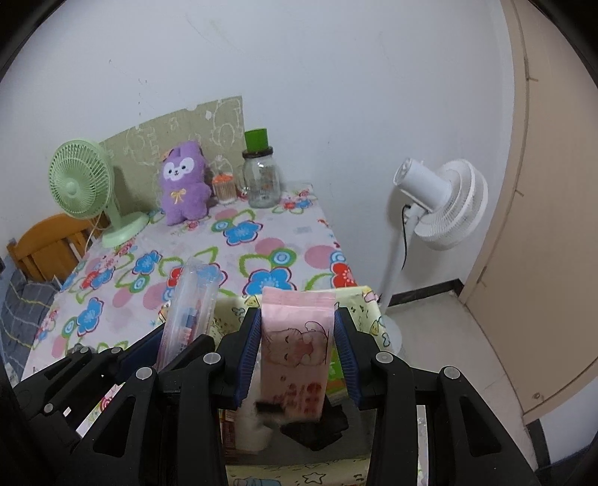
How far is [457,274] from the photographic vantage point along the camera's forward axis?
41.94 inches

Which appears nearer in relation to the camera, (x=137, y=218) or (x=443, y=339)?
(x=137, y=218)

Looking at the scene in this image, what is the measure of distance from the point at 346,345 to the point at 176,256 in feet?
1.389

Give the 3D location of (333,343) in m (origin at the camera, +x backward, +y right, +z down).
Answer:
(-0.119, 0.020, 0.048)

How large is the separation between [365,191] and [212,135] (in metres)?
0.497

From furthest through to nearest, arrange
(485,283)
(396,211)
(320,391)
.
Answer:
1. (485,283)
2. (396,211)
3. (320,391)

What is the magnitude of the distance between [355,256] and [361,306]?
27.20 inches

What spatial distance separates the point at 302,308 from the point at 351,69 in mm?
657

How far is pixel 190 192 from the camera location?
50.5 centimetres

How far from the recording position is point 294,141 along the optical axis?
58.5 centimetres

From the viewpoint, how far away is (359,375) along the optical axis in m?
0.071

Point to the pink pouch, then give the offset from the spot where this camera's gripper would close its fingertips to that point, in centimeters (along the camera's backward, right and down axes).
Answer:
[296, 347], offset (1.0, -0.1, 1.3)

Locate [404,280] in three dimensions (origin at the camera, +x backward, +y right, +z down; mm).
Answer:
(-1023, 520, 116)

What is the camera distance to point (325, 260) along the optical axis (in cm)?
37.9

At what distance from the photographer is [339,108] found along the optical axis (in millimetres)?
538

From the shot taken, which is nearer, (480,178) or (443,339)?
(480,178)

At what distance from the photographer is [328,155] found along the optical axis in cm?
62.2

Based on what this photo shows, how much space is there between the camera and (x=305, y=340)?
11.9 centimetres
